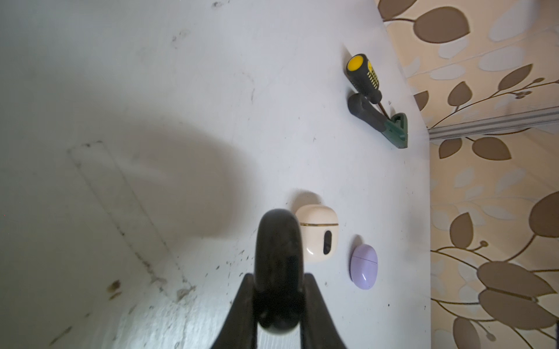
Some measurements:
<question>Estimate the distance between the camera and pixel <53, 37>. (in mm) Number only.</question>
<answer>78</answer>
<question>For pixel <88, 23> and pixel <327, 48>, which is farther from the camera?</question>
<answer>pixel <327, 48></answer>
<question>Estimate the extra distance from the camera to pixel <378, 117> compared with pixel <193, 168>. (in mm) Number only.</question>
<answer>183</answer>
<question>Please tell me the depth of pixel <62, 35> as seen from the camera. (in mm) Number only.</question>
<answer>79</answer>
